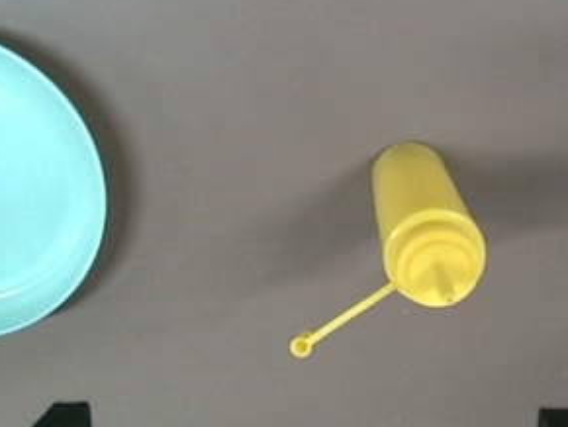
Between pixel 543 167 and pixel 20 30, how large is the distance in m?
0.34

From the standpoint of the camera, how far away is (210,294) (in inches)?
20.47

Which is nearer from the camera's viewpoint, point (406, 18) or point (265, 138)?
point (406, 18)

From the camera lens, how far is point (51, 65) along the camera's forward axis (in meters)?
0.48

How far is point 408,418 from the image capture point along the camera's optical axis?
0.54 metres

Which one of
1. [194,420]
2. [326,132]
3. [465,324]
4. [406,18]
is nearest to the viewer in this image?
[406,18]

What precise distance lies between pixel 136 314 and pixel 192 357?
0.159 feet

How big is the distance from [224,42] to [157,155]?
0.09 meters

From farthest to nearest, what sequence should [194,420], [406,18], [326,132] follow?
1. [194,420]
2. [326,132]
3. [406,18]

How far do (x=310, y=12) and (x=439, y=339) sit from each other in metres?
0.23

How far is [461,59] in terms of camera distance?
1.483 feet

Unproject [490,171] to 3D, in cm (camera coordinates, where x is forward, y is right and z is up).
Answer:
(47.4, 13.2, 2.7)

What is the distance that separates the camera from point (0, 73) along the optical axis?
0.47 metres

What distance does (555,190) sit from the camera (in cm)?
47.3

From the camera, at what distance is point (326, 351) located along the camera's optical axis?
527 mm

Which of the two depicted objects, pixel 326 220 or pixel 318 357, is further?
pixel 318 357

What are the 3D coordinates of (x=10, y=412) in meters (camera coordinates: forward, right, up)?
(0.563, -0.188, -0.137)

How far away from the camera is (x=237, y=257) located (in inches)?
20.05

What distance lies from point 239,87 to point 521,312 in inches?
9.43

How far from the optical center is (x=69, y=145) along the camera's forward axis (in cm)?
48.2

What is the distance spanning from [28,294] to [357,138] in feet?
0.77

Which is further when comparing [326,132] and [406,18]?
[326,132]

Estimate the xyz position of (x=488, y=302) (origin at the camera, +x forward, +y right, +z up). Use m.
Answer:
(0.504, 0.138, -0.060)
